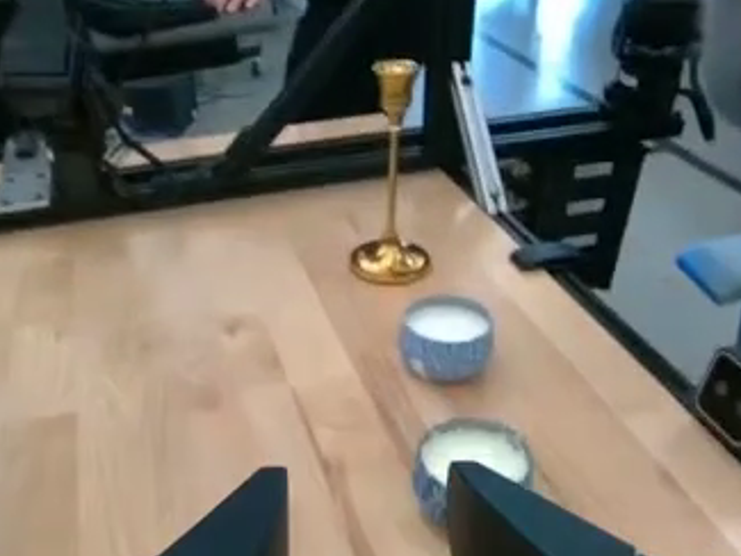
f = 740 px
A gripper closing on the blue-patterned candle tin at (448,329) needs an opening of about 5.9 centimetres.
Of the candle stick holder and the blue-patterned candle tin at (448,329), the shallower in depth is the blue-patterned candle tin.
